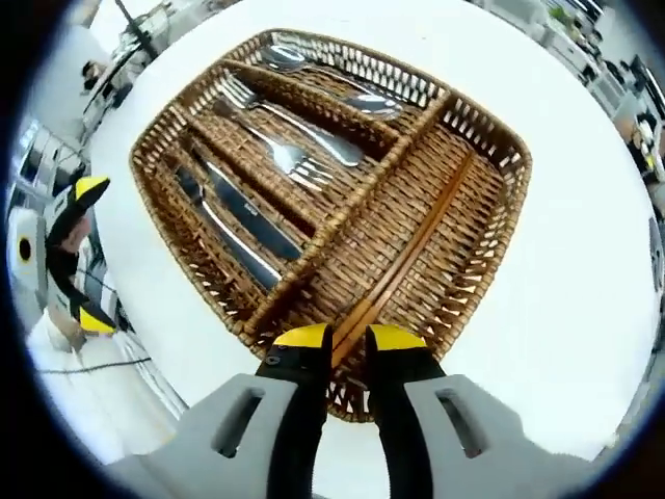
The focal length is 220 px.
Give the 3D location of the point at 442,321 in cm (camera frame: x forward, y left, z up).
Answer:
(12.8, -6.4, -6.0)

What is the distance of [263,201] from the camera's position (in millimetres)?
171

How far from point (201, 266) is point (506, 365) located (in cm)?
27.9

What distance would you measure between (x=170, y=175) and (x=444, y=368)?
33.4 cm

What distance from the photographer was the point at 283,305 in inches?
5.30

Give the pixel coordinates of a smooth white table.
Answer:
(582,312)

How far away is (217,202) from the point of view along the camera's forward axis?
0.175 m

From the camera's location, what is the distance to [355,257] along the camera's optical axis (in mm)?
161

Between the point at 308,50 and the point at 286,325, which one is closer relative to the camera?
the point at 286,325

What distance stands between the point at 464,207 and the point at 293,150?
0.156 m

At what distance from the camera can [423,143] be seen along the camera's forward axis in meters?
0.180

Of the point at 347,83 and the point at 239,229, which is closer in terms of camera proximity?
the point at 239,229

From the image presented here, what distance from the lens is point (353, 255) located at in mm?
161

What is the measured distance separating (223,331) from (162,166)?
206 mm

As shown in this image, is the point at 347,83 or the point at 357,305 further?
the point at 347,83

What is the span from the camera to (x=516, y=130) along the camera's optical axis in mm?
197

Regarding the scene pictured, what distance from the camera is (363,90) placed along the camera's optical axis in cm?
19.6

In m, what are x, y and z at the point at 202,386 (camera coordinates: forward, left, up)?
(0.141, 0.141, -0.152)
